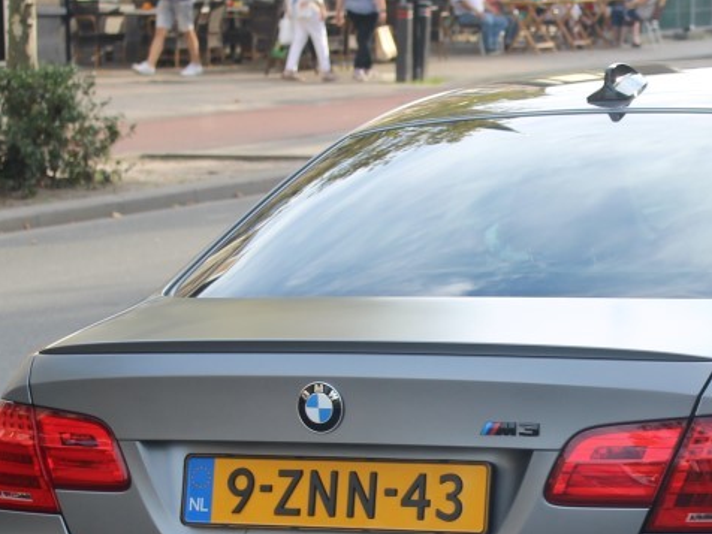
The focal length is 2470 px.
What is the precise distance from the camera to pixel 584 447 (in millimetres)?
3964

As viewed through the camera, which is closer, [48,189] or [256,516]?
[256,516]

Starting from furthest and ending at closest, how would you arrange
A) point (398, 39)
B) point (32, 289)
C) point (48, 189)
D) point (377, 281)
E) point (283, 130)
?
point (398, 39) → point (283, 130) → point (48, 189) → point (32, 289) → point (377, 281)

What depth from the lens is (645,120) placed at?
16.9ft

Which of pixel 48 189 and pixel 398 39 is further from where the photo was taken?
pixel 398 39

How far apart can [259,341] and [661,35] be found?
40.6m

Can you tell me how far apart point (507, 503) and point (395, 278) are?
0.78 metres

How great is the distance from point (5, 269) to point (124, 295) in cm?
184

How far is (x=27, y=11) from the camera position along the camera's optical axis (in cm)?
2184

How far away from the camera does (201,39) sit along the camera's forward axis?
121 ft

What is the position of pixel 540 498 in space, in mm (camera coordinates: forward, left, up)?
(3979, -298, -375)

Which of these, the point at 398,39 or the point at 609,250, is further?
the point at 398,39

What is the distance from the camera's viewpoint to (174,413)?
169 inches

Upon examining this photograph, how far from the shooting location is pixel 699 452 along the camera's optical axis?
3.93m

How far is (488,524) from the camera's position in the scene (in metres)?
4.02

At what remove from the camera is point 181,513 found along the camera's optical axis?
14.0ft

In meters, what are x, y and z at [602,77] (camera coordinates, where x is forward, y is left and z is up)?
(5.55, -0.55, 0.43)

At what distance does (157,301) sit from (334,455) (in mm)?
868

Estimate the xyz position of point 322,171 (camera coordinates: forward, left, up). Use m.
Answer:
(5.41, 0.07, 0.21)

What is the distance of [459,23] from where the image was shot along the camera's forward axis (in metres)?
39.7

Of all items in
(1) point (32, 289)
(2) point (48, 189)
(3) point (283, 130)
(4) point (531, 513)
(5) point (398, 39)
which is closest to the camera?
(4) point (531, 513)

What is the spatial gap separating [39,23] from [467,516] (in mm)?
32082

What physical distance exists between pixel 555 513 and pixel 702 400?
30cm
